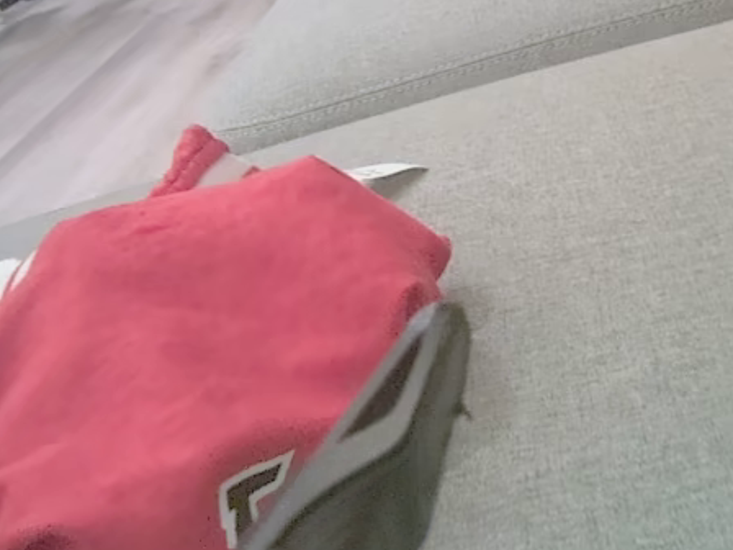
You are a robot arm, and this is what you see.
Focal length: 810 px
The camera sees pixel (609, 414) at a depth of 19.4 cm.
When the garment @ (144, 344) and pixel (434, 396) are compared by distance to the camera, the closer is pixel (434, 396).
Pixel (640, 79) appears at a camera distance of 34.7 cm.
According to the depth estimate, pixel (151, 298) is 21.1 cm from the camera.
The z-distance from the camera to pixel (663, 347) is 20.4 cm.
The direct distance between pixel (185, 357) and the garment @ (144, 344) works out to 0.9 cm.
